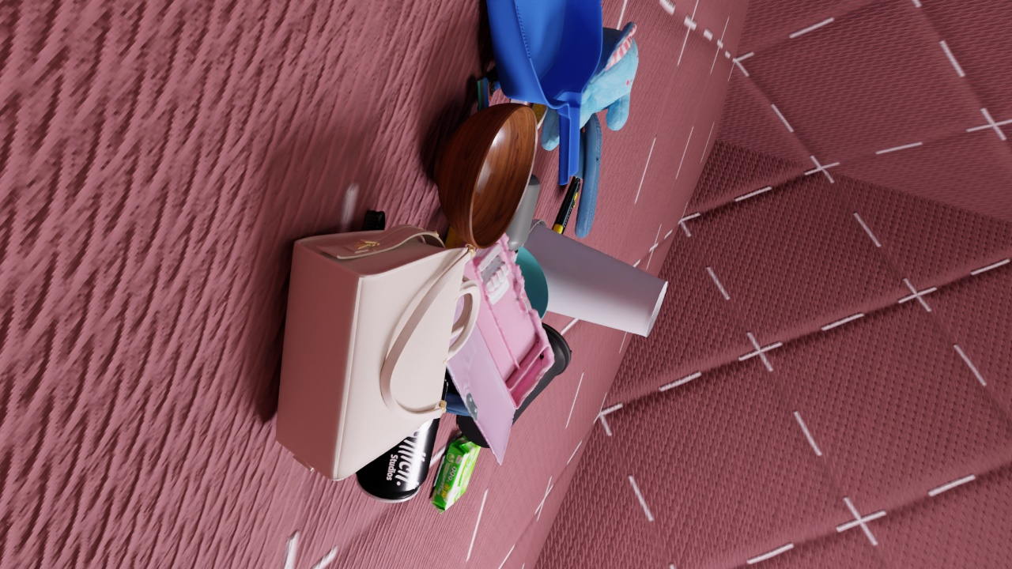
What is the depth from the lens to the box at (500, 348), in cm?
82.1
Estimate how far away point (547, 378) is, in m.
1.09
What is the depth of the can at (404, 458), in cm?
75.5
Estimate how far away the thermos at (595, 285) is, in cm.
101.9
